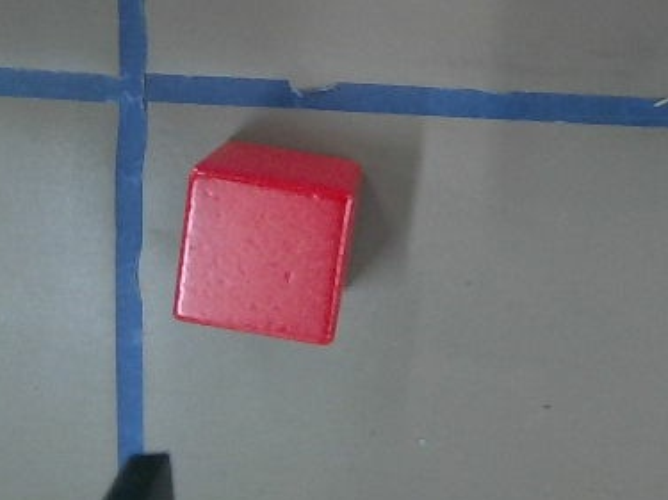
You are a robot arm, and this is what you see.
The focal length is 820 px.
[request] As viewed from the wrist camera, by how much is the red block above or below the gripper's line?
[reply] Relative to where the jaws point in the wrist view, the red block is 0.039 metres up.
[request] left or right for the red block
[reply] Relative to the end effector, the red block falls on the left.
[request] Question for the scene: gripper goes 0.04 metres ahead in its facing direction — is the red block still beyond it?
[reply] Yes
